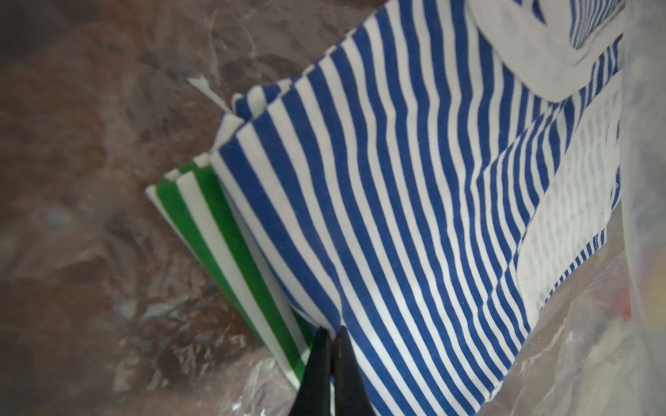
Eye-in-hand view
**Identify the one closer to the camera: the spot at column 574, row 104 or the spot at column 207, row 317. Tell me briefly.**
The spot at column 207, row 317, I think.

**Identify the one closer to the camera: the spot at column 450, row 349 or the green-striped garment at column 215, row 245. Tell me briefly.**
The green-striped garment at column 215, row 245, I think.

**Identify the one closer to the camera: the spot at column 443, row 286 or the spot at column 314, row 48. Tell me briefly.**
The spot at column 314, row 48, I think.

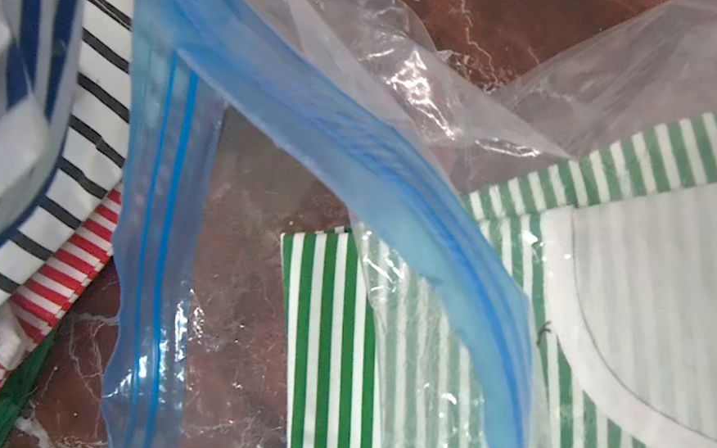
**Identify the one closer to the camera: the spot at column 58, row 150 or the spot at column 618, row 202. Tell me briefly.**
The spot at column 618, row 202, I think.

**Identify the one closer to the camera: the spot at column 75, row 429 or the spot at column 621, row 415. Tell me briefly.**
The spot at column 621, row 415, I think.

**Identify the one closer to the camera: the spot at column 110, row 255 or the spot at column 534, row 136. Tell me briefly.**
The spot at column 534, row 136, I think.

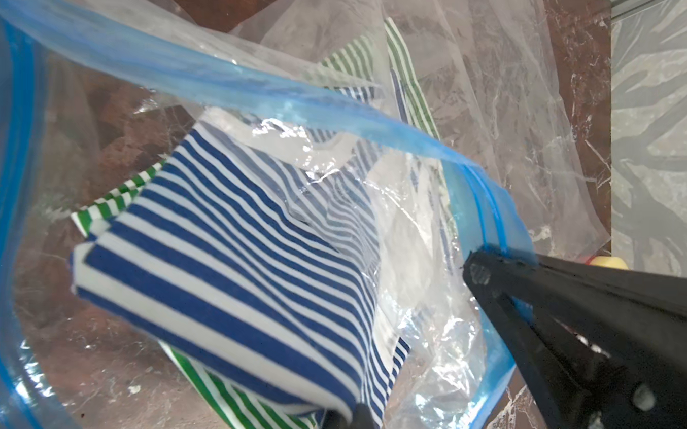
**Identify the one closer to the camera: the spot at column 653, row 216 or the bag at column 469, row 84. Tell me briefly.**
The bag at column 469, row 84, I think.

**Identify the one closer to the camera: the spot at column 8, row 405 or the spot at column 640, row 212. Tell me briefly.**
The spot at column 8, row 405, I think.

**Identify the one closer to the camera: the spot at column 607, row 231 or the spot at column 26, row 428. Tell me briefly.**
The spot at column 26, row 428, I think.

